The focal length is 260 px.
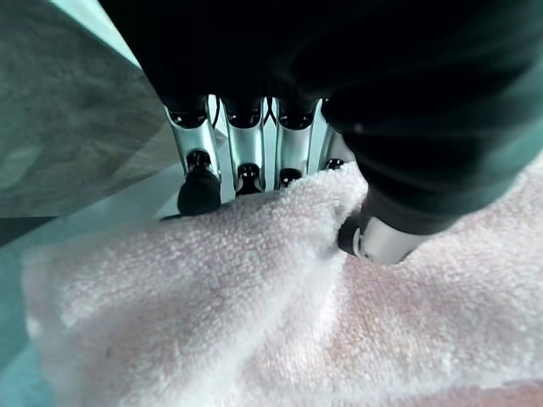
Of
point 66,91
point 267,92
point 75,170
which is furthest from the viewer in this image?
point 75,170

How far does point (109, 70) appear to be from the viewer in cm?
11.6

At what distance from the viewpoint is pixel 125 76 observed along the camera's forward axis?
0.123 metres

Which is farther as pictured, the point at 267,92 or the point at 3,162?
the point at 3,162

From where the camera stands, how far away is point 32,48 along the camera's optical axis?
0.091 metres

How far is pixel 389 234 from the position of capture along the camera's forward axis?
8.9 cm

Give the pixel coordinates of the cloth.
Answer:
(254,314)

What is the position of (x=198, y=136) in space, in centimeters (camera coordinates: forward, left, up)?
(12.4, 3.6, 3.8)

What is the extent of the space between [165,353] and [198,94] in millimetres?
108

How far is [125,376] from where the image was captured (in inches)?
4.69

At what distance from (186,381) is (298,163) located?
0.360 feet

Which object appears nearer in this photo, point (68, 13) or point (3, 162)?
point (68, 13)

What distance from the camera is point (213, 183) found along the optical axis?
0.128 meters

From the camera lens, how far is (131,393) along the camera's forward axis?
0.116 metres

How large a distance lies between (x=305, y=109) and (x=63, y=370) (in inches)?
7.01

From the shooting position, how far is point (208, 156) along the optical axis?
0.131 metres

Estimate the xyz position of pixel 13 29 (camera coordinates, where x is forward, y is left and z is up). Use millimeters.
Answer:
(83, 84, 60)

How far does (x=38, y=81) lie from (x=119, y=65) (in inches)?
1.21
